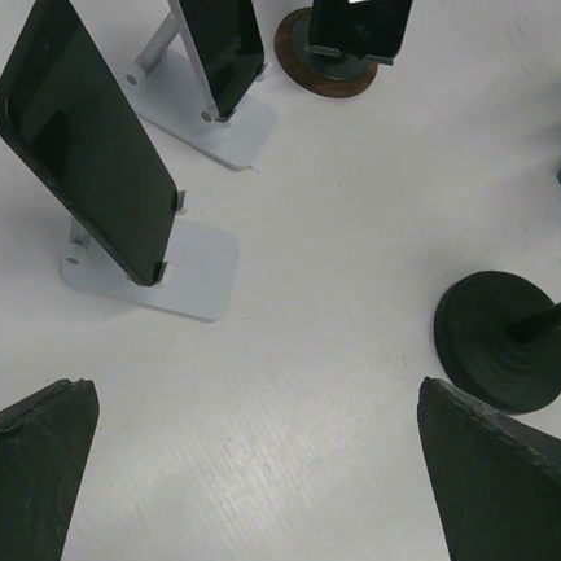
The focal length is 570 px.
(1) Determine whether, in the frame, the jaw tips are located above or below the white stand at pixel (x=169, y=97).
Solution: below
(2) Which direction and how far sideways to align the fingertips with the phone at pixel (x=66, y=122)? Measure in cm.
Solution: left 7.6 centimetres
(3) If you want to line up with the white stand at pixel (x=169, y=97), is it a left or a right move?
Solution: left
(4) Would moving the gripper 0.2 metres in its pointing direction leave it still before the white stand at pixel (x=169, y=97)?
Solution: yes
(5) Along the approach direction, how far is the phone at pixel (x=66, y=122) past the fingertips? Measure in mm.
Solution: 120 millimetres
